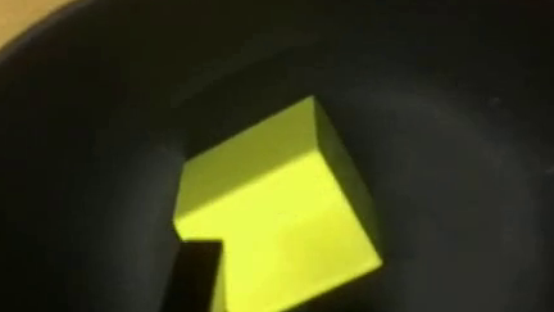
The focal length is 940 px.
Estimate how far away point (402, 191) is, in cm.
21.4
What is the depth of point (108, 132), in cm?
19.9
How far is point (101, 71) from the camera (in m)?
0.18
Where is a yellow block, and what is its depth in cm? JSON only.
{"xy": [273, 195], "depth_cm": 18.5}
